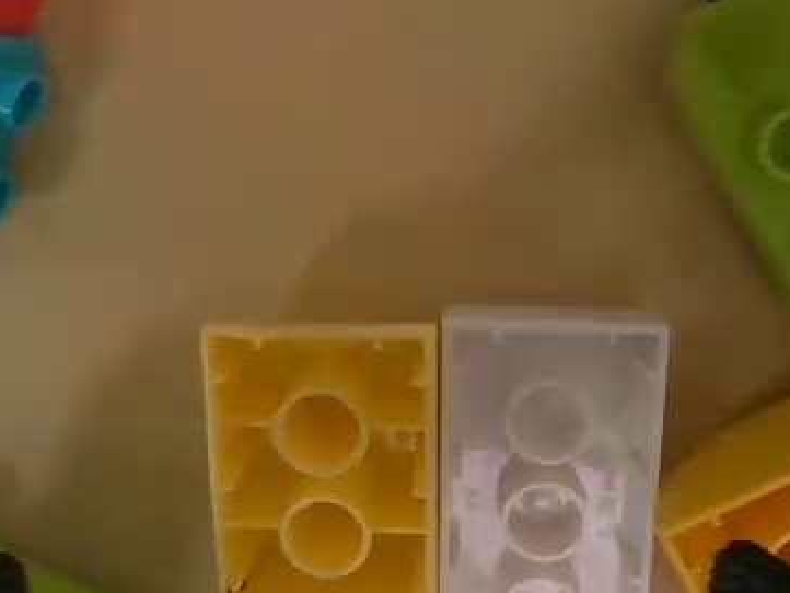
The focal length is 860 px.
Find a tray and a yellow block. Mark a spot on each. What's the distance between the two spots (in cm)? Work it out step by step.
Tray: pixel (392, 16), depth ≈ 12.9 cm
Yellow block: pixel (263, 508), depth ≈ 12.7 cm
Gap in the image plane ≈ 7.6 cm
Depth gap = 12.9 − 12.7 = 0.2 cm
Distance = √(gap in the image plane² + depth gap²) = √(7.6² + 0.2²) = 7.6 cm
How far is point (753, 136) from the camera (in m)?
0.105
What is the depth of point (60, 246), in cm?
14.3
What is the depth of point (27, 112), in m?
0.131
